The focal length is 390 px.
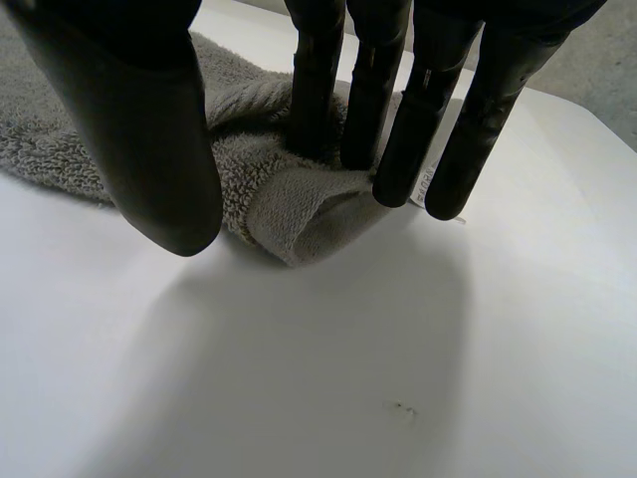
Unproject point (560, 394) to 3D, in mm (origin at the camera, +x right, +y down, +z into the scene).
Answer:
(82, 53, 129)

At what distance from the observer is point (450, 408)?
116 millimetres

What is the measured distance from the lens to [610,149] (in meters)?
0.419

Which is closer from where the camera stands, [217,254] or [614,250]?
[217,254]

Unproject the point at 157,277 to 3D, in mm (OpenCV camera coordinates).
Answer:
(-52, 14, 129)

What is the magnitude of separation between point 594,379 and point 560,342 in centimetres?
1.6

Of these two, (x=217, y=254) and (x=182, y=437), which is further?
(x=217, y=254)

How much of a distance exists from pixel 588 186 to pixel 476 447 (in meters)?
0.271

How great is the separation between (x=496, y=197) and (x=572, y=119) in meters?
0.360

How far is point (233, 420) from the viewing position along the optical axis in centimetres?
9.9

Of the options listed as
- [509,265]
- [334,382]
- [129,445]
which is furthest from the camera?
[509,265]

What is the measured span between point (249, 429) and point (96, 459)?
0.113 ft

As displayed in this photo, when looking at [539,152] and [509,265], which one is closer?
[509,265]

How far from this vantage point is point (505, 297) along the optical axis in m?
0.163

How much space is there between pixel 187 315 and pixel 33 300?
0.044 m

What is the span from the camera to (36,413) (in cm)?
9.0

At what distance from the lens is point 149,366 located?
0.343 feet

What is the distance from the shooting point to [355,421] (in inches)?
4.17

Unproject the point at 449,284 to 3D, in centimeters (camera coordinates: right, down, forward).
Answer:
(5.5, 2.0, 16.1)

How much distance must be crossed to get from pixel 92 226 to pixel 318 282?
0.084 m

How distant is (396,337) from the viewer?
132mm

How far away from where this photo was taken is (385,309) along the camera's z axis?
141 millimetres

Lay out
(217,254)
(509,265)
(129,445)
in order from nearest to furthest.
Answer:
1. (129,445)
2. (217,254)
3. (509,265)
